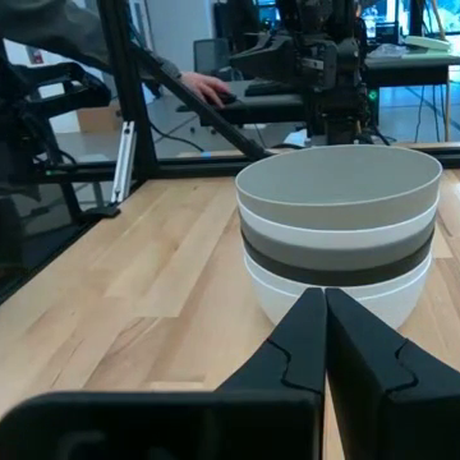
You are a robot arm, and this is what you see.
To grab the white bowl near (387, 298), do I steer left or right? Reply in plain English.

Going by the photo, right.

left/right distance from the fingertips to the top bowl near (341, 187)
(in cm) Reply in plain English.

3.7 centimetres right, more or less.

Ignoring left-right and up-down, how far ahead of the fingers along the tool axis is the top bowl near (341, 187)? (in cm) Reply in plain English.

28.6 centimetres in the pointing direction.

